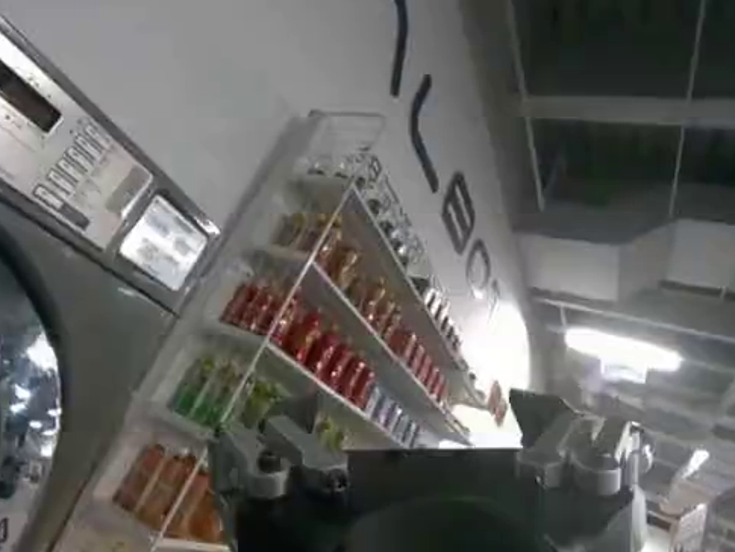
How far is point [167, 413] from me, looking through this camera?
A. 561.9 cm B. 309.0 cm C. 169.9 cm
C. 169.9 cm
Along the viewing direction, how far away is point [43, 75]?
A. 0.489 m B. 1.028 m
A. 0.489 m
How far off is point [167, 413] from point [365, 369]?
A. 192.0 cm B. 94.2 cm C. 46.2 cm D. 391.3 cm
B. 94.2 cm
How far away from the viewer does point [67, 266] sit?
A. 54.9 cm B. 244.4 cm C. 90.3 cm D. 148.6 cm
A. 54.9 cm
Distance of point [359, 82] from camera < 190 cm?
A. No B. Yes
A. No
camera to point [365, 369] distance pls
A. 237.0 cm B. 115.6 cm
A. 237.0 cm
